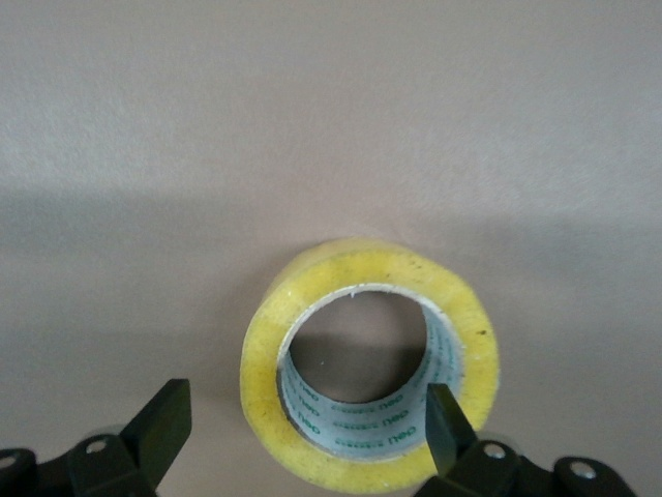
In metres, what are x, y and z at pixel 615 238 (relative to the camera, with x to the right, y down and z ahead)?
(0.152, -0.008, 0.215)

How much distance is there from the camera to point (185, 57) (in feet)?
0.62

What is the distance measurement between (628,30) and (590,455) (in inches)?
9.10

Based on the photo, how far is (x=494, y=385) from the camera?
0.17 meters

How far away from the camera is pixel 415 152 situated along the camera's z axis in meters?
0.20

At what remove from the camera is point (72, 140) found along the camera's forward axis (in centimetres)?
19.2

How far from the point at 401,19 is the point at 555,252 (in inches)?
5.65

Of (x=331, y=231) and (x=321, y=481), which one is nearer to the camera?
(x=321, y=481)

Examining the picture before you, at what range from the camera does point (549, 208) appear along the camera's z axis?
0.690 feet

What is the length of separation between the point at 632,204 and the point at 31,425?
34.0cm

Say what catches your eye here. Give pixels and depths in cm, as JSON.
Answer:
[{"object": "tape", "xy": [369, 362], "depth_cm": 21.4}]

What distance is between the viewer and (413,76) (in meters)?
0.20

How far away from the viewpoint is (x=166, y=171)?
196mm

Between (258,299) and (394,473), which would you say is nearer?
(394,473)

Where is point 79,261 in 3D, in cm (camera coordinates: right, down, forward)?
(-12.8, 0.4, 20.0)

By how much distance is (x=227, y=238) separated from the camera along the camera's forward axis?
0.665 ft

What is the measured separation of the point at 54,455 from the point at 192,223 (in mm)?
146

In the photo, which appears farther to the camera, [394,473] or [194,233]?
[194,233]
